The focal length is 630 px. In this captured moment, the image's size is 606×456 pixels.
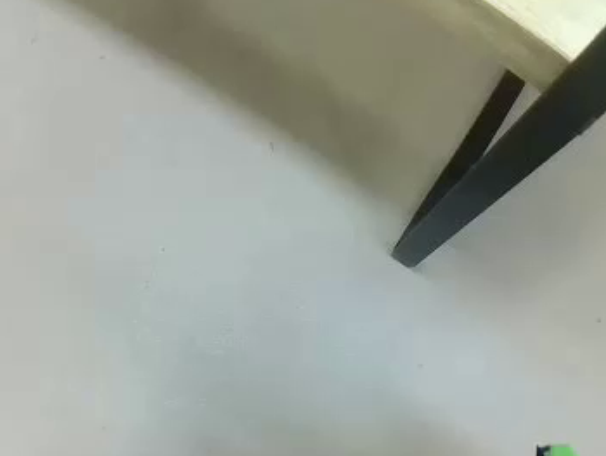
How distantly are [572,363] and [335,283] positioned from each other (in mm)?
115

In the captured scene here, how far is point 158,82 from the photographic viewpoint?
280 mm

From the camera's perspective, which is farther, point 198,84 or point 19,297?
point 198,84

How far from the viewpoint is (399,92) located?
0.938ft

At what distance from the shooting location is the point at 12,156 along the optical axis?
0.876 feet

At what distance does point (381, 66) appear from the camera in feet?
0.947

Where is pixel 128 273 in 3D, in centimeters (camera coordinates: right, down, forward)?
(-7.4, 1.8, 25.8)

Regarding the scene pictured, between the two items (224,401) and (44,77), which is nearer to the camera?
(224,401)

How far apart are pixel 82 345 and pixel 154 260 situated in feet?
0.157

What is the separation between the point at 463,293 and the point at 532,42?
0.167m

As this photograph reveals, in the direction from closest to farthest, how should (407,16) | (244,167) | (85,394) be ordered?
(85,394), (244,167), (407,16)

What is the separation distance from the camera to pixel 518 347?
10.29 inches

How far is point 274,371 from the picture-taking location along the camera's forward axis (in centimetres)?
25.2

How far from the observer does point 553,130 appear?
0.124 m

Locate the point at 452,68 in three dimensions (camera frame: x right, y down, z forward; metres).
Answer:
(0.072, -0.078, 0.291)

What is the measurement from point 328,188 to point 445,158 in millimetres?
56

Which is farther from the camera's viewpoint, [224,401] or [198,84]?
[198,84]

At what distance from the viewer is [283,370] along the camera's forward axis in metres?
0.253

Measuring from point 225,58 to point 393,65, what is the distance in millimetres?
79

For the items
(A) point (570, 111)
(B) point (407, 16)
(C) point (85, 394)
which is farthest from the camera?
(B) point (407, 16)

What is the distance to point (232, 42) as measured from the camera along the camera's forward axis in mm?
287

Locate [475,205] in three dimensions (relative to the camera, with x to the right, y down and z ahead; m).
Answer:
(0.049, -0.007, 0.173)

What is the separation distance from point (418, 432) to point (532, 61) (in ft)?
0.583
